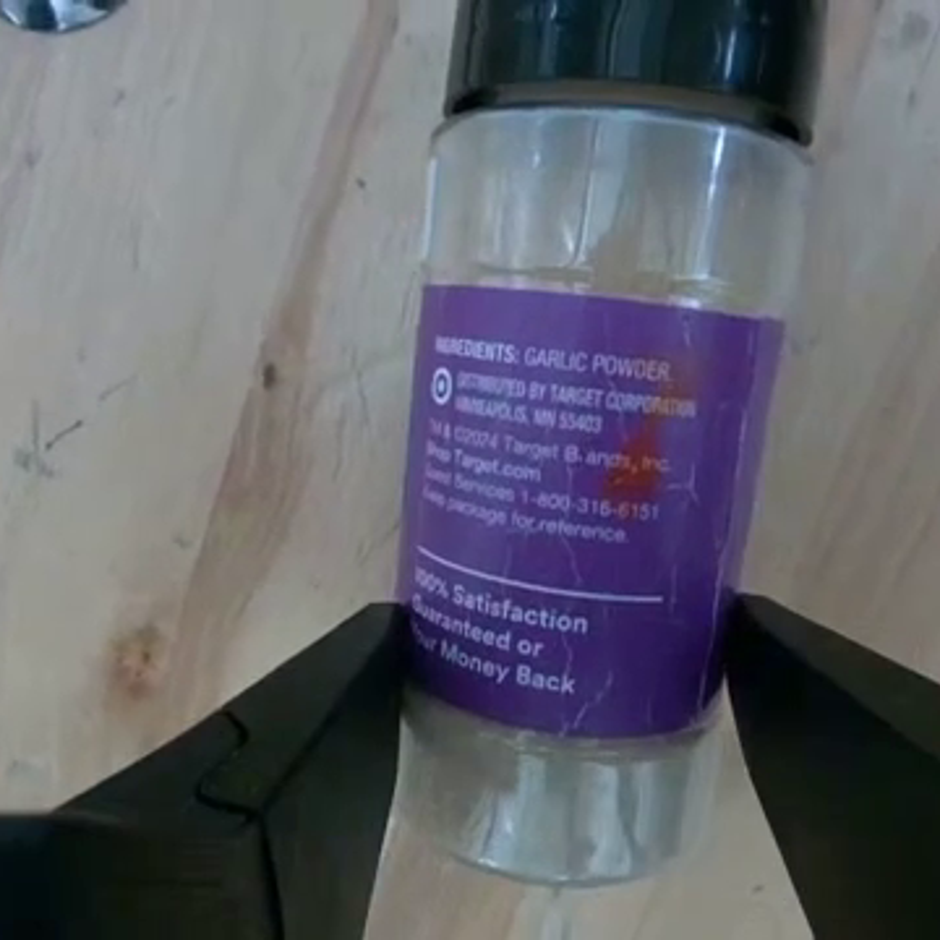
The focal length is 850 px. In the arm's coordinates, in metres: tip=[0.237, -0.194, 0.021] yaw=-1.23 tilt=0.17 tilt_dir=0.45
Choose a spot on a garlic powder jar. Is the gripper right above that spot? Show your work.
Garlic powder jar: pixel (601, 429)
Spot straight below the gripper: (557, 625)
Gap right in the picture ~ 0.004 m
Gap up in the picture ~ 0.027 m
Picture right, in the arm's axes = (cos(yaw), sin(yaw)) = (cos(-1.23), sin(-1.23)) = (0.334, -0.942)
Picture up, in the arm's axes = (-sin(yaw), cos(yaw)) = (0.942, 0.334)
Move = gap right * picture right + gap up * picture up = 0.004 * (0.334, -0.942) + 0.027 * (0.942, 0.334) = (0.027, 0.005) m
Target = tip + move = (0.237, -0.194) + (0.027, 0.005) = (0.264, -0.189) m
Distance to move = sqrt(0.027**2 + 0.005**2) = 0.027 m
Lined up (within 0.02 m)? 0.027 >= 0.02, so no
